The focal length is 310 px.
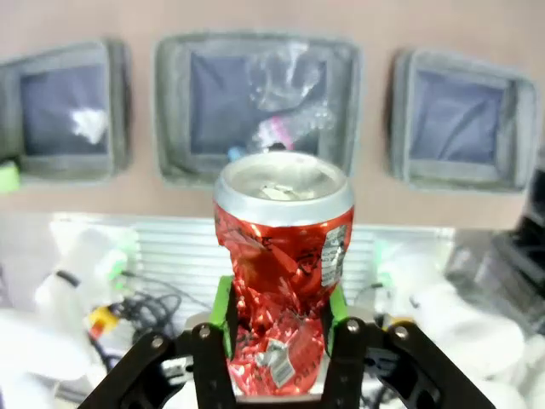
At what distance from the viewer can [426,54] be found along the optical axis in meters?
0.38

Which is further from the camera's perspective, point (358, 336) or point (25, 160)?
point (25, 160)

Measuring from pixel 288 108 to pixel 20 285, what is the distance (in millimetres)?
2218

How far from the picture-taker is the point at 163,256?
2.430 feet

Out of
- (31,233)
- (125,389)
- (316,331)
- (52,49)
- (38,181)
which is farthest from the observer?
(31,233)

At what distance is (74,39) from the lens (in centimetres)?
39.9

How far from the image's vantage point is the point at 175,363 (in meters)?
0.10

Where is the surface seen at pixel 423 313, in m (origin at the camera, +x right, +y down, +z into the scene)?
(0.326, 0.219, 0.593)

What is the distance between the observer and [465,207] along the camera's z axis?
55.8cm

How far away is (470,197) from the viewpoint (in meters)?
0.55

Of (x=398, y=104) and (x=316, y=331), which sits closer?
(x=316, y=331)

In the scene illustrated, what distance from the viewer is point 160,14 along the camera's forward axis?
400mm

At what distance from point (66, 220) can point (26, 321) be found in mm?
346

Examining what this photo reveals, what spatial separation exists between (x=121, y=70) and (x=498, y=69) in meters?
0.60

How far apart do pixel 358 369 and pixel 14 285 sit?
2442mm

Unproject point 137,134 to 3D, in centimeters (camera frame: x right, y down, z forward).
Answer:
(-22.3, -13.0, 47.9)

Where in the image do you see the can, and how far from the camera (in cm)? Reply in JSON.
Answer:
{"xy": [283, 247], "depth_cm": 10.3}

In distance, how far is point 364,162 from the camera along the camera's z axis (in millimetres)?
515
